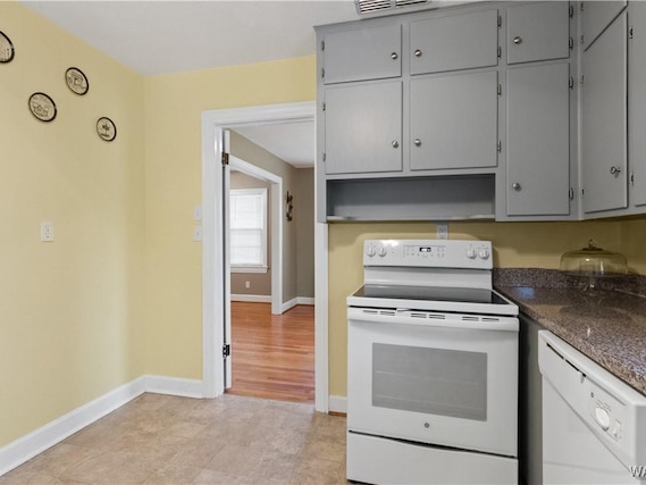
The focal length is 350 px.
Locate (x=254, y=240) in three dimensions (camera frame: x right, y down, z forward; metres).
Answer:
(-1.19, -0.04, 6.14)

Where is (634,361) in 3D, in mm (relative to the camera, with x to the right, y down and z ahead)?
(723, 277, 832)

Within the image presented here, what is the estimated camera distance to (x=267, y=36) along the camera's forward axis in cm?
217

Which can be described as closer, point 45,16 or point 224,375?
point 45,16

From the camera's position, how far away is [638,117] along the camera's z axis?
1.34 m

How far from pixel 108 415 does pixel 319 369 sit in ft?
4.71

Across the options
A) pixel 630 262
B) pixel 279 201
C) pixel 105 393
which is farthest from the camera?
pixel 279 201

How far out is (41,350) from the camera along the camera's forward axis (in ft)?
6.44

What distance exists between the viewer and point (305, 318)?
5.11 metres

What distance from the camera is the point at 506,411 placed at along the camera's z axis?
153 cm

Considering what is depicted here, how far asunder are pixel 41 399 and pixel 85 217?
1072mm

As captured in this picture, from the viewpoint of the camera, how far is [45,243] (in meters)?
1.99

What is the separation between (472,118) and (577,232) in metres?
0.92

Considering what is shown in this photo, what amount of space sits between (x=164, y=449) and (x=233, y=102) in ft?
7.39

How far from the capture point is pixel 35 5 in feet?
6.11

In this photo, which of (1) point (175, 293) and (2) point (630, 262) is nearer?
(2) point (630, 262)

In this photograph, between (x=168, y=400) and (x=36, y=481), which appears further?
(x=168, y=400)

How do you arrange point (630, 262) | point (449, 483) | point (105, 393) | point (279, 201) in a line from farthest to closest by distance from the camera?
point (279, 201) → point (105, 393) → point (630, 262) → point (449, 483)

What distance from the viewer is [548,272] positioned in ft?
6.86

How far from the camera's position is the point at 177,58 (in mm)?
2432

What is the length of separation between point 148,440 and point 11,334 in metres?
0.93

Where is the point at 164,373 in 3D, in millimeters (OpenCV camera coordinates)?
(-1212, 995, 2687)

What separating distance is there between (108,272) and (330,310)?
155cm
